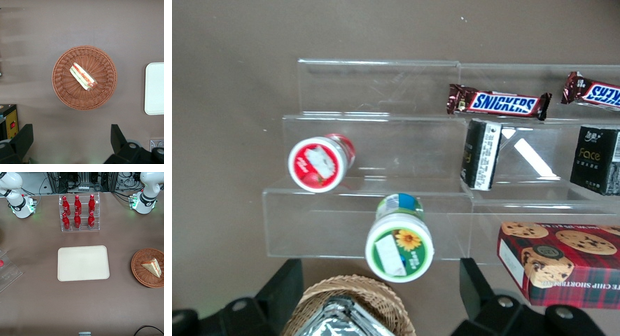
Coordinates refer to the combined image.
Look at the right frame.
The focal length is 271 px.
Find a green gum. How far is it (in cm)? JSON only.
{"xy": [399, 246], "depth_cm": 21.3}
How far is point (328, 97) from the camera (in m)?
0.415
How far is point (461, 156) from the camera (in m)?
0.432
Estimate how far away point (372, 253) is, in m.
0.214
